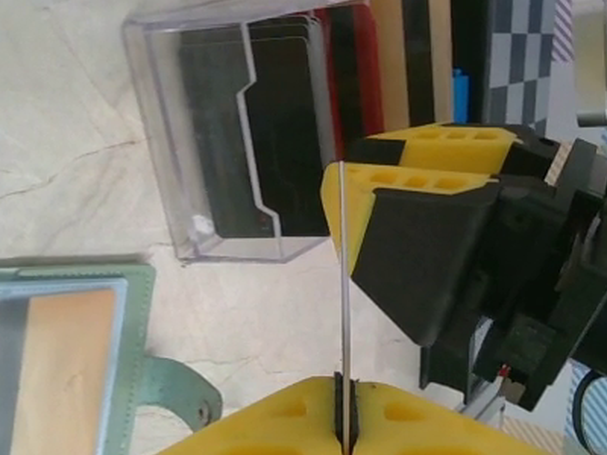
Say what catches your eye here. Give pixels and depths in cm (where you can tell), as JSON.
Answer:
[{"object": "black-and-white checkerboard", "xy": [521, 21], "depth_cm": 45.9}, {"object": "clear box", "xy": [232, 143]}]

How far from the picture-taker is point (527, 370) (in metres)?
0.175

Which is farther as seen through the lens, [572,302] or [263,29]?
[263,29]

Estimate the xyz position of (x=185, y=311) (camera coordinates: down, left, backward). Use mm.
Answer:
(38, 53, -279)

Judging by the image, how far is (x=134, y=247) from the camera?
0.250 metres

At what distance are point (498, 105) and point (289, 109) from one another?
266 mm

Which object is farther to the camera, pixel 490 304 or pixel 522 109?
pixel 522 109

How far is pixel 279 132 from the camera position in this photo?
0.240 meters

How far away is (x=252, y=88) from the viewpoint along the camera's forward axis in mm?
232

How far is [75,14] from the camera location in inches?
8.24

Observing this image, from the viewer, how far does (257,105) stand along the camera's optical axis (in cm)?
23.5

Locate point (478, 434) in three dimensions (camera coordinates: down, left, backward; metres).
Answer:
(0.025, -0.021, -0.072)

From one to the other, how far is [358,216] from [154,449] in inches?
6.23

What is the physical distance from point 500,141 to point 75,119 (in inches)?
6.12

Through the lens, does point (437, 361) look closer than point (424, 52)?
No

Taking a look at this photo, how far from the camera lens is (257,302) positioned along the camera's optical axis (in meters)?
0.319

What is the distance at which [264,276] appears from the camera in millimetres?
321

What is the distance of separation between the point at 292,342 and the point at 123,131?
0.169m
